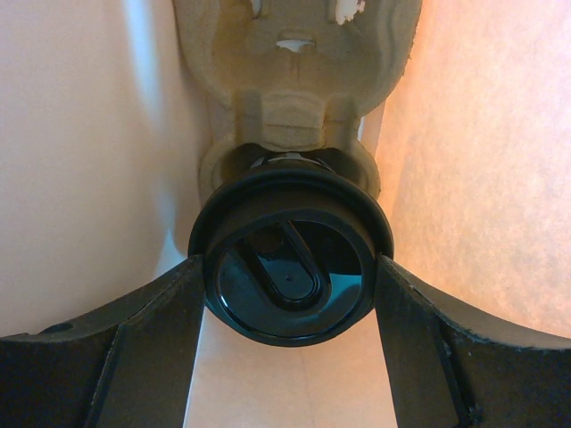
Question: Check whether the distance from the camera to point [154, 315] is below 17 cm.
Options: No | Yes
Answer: Yes

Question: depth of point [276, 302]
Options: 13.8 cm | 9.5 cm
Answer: 13.8 cm

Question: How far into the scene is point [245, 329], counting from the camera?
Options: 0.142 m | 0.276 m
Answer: 0.142 m

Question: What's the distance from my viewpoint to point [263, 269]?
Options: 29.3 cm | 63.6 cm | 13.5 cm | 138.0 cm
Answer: 13.5 cm

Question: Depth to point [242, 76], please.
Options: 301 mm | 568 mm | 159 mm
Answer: 159 mm

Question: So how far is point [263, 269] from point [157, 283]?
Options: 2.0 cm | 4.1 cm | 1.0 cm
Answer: 4.1 cm

